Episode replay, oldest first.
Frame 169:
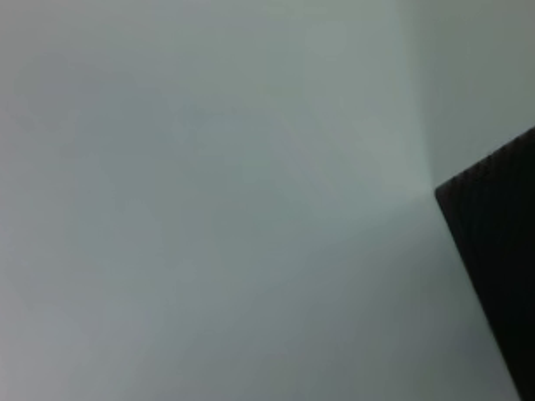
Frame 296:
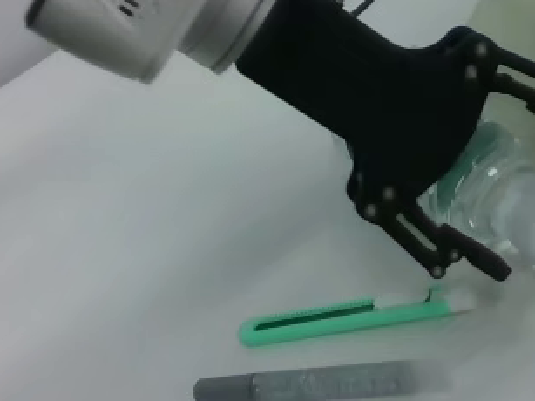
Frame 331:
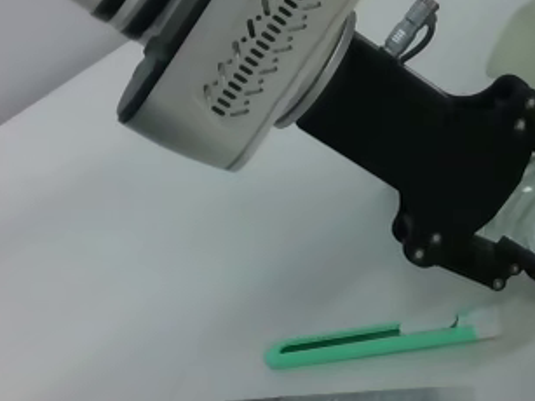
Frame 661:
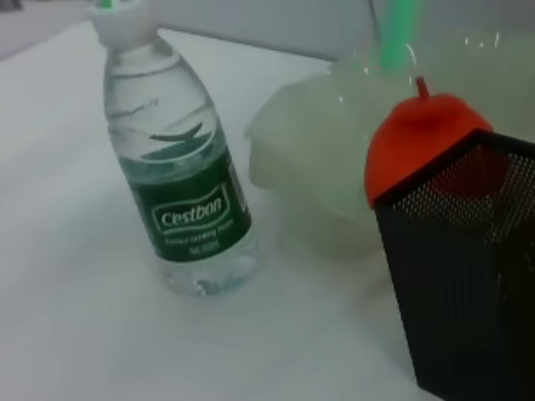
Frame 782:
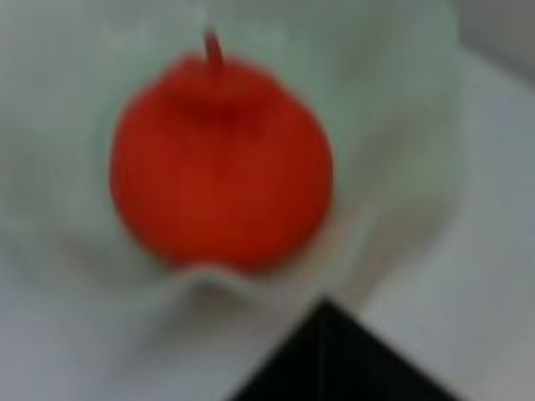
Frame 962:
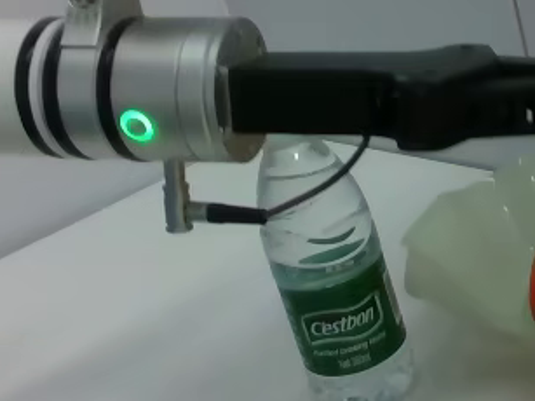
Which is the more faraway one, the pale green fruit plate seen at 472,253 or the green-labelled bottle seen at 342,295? Of the pale green fruit plate seen at 472,253 and the green-labelled bottle seen at 342,295, the one farther from the camera is the pale green fruit plate.
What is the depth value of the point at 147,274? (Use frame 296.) From where the picture was taken, the point at 147,274 is about 25.0 inches away.
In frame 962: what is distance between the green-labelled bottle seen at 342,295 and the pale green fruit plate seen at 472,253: distance from the green-labelled bottle seen at 342,295 to the pale green fruit plate seen at 472,253 is roughly 5.4 inches
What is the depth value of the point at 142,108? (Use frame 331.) Along the camera's viewing axis, the point at 142,108 is 14.8 inches out.
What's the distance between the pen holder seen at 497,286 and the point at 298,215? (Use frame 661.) The pen holder seen at 497,286 and the point at 298,215 sit about 10.8 inches from each other.
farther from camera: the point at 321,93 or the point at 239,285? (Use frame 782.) Of the two, the point at 321,93 and the point at 239,285, the farther is the point at 321,93.
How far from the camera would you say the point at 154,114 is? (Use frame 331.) Seen from the camera, the point at 154,114 lies at a depth of 14.8 inches.
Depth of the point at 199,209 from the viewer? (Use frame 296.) The distance between the camera and the point at 199,209 comes out to 26.2 inches.
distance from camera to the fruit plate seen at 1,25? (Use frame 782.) Looking through the camera, the fruit plate seen at 1,25 is about 18.0 inches away.
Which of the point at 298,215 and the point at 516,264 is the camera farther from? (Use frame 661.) Between the point at 298,215 and the point at 516,264, the one lying at greater depth is the point at 298,215.
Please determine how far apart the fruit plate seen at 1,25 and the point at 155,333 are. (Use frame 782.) The vector from the fruit plate seen at 1,25 to the point at 155,333 has a length of 5.8 inches.
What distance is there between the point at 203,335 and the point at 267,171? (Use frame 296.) A straight line from the point at 203,335 to the point at 267,171 would be 5.4 inches long.
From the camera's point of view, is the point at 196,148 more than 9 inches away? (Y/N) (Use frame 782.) Y
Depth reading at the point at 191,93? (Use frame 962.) The point at 191,93 appears at a camera distance of 18.0 inches.
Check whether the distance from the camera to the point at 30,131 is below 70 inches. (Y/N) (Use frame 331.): Y
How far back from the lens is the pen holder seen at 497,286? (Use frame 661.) The pen holder seen at 497,286 lies at roughly 16.5 inches from the camera.
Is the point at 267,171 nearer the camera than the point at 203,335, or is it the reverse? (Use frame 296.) Between the point at 267,171 and the point at 203,335, the one closer to the camera is the point at 203,335.
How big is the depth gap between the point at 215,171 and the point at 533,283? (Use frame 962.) With the point at 533,283 set to zero depth, the point at 215,171 sits at 19.0 inches.
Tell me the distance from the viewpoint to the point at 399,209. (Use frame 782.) Measured from the camera, the point at 399,209 is 17.5 inches away.
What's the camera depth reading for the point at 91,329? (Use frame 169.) Seen from the camera, the point at 91,329 lies at a depth of 8.5 inches.
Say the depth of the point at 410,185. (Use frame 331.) The distance from the camera to the point at 410,185 is 16.8 inches.
